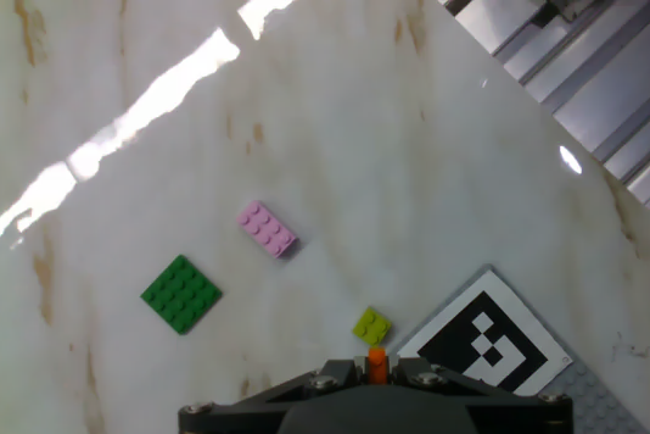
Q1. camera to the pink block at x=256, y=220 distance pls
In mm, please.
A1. About 302 millimeters from the camera.

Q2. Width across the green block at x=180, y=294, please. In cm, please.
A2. Somewhere near 3.3 centimeters.

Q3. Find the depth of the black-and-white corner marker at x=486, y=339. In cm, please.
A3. 30.1 centimeters, roughly.

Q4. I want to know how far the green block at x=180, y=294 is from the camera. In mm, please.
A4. About 307 millimeters from the camera.

